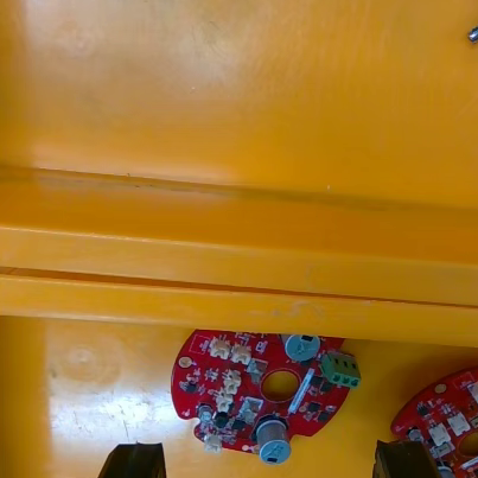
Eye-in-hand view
What's the real length of the capacitor near column 273, row 443, longest dimension?
1 inch
The red circuit board near column 433, row 416 to the capacitor near column 273, row 443, how far?
3 inches
Estimate the distance between the camera and the capacitor near column 273, row 443.
9 inches
What's the camera depth reading for the red circuit board near column 433, row 416?
9 inches
